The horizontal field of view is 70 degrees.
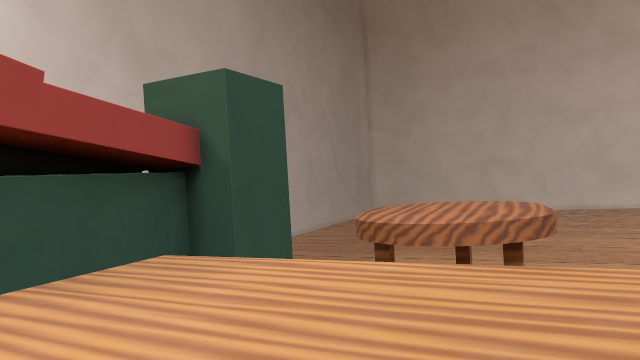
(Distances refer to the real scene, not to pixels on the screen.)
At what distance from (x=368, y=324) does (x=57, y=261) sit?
45.8 centimetres

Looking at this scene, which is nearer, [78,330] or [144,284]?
[78,330]

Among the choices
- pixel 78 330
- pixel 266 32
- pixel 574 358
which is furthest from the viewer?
pixel 266 32

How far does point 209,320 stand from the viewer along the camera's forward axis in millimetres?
295

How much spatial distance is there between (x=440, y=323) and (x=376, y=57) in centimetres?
628.9

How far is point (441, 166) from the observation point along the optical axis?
592.2 centimetres

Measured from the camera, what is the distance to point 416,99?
603.7cm

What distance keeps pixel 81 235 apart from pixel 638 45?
19.534ft

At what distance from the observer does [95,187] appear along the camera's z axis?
615 millimetres

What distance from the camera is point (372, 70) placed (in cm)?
629.1

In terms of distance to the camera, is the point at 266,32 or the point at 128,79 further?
the point at 266,32

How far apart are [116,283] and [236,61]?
3430 millimetres

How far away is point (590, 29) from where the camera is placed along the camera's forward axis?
5.15m

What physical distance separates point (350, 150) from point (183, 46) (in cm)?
296.0

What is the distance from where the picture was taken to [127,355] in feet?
0.79

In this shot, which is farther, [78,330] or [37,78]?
[37,78]

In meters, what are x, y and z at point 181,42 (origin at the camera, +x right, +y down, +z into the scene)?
(-0.939, -0.932, 3.106)

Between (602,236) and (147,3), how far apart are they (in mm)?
3477

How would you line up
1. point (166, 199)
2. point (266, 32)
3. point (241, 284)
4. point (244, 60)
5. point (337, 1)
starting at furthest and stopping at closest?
point (337, 1) > point (266, 32) > point (244, 60) > point (166, 199) > point (241, 284)

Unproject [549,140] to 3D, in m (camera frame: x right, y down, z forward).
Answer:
(2.687, -0.462, 5.363)

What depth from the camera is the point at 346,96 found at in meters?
5.69

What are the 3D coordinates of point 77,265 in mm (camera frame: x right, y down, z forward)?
(-310, 109, 586)

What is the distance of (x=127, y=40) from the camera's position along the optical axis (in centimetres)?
269.9
